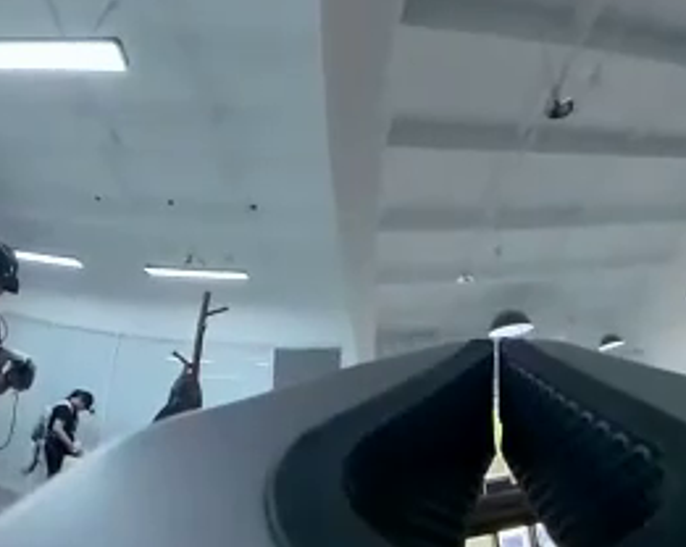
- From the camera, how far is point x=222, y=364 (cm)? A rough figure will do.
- 540 cm.
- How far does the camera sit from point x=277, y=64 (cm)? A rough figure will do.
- 281 cm.
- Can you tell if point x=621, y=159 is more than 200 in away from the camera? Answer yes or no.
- No.
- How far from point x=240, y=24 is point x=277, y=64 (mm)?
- 409 mm.
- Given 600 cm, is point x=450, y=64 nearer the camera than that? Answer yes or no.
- Yes.
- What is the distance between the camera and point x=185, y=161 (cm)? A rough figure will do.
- 407 cm.
